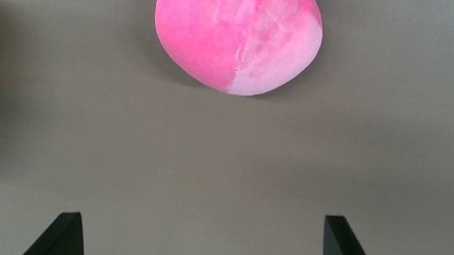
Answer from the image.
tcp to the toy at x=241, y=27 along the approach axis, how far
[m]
0.246 m.
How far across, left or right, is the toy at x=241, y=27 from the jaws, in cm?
1.9 cm right.
